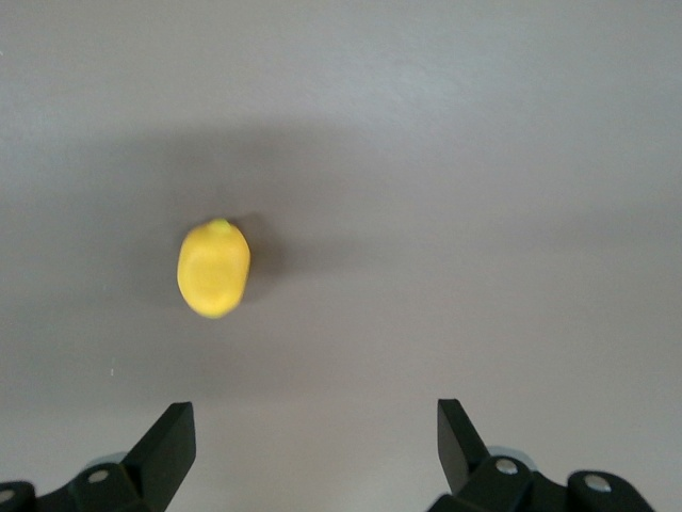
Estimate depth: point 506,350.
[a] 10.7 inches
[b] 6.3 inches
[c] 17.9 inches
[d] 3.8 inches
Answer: [c] 17.9 inches
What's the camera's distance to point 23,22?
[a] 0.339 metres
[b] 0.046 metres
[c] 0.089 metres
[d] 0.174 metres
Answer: [a] 0.339 metres
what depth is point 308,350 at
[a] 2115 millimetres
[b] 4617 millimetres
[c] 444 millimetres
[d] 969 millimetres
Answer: [c] 444 millimetres
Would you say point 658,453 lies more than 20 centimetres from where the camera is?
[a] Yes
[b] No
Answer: [a] Yes
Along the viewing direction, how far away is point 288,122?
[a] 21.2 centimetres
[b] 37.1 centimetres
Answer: [b] 37.1 centimetres
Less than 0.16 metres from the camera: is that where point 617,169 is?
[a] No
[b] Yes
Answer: [a] No
